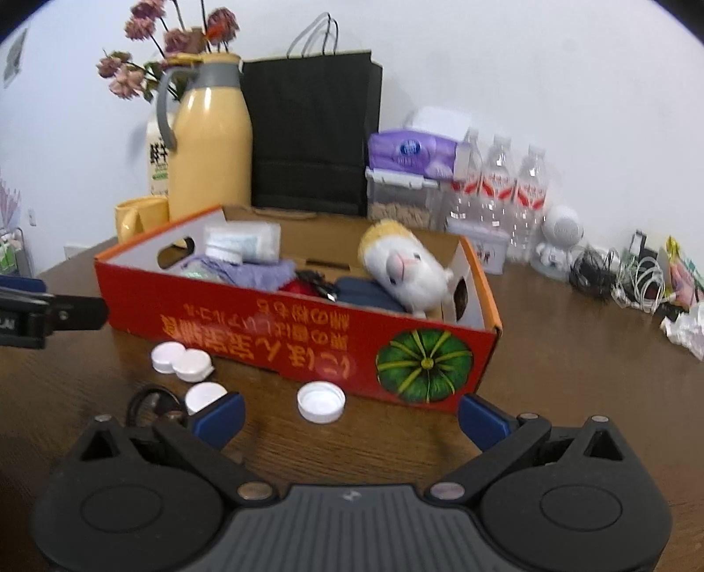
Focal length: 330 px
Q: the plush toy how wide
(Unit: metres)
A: Approximately 0.048 m.
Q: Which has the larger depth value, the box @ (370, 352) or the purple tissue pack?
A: The purple tissue pack.
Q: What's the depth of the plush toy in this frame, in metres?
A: Approximately 0.257 m.
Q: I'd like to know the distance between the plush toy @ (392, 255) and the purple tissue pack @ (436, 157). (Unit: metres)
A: Approximately 0.249 m.
